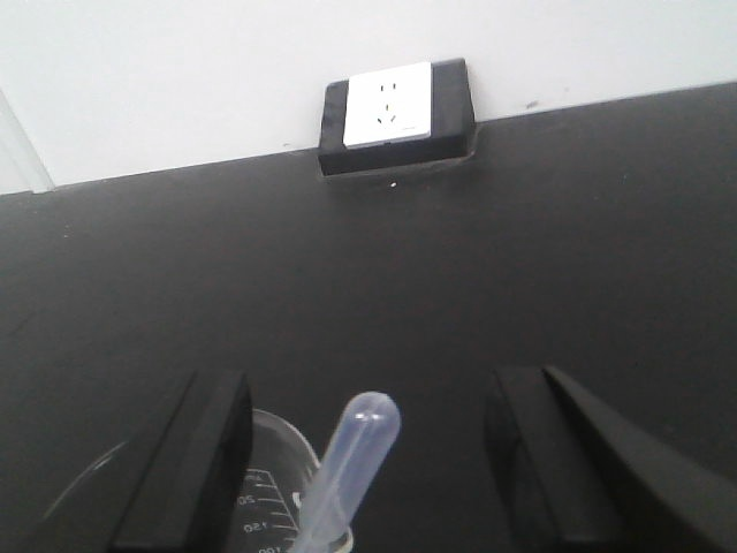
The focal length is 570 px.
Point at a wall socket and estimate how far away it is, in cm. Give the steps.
Pixel: (389, 100)
Edge pixels: (346, 111), (431, 99)
Size in pixels = √((431 - 346)² + (111 - 99)²) = 86 px
Real size ≈ 8.8 cm
Distance from the camera = focal length · real size / size in pixels = 570 · 8.8 / 86 = 58.3 cm
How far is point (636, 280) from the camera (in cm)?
32.5
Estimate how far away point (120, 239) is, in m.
0.57
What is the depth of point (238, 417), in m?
0.10
